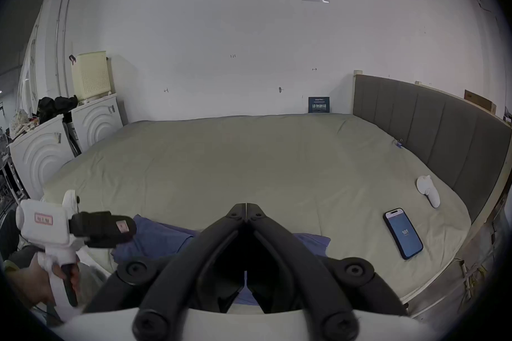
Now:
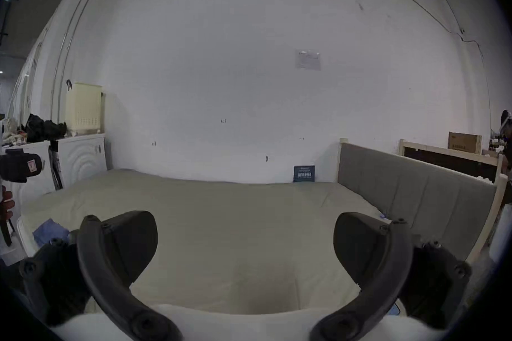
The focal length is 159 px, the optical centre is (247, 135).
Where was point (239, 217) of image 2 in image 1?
[254, 142]
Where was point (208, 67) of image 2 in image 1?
[210, 7]
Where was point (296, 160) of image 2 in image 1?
[309, 92]
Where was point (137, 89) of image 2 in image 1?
[141, 43]
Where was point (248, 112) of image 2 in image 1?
[256, 45]
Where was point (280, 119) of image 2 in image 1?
[290, 50]
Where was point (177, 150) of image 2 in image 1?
[189, 92]
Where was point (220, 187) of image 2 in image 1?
[235, 121]
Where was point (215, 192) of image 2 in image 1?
[230, 125]
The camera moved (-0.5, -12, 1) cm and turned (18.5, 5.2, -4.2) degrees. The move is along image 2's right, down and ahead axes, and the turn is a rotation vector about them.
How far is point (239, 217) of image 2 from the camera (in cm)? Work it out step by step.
Same point in image 1: (254, 142)
Lens distortion: too large to triangulate
Depth by eye ≈ 69.6 cm
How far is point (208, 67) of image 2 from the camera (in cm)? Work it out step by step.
Same point in image 1: (210, 7)
Lens distortion: too large to triangulate
Depth by eye ≈ 119.1 cm
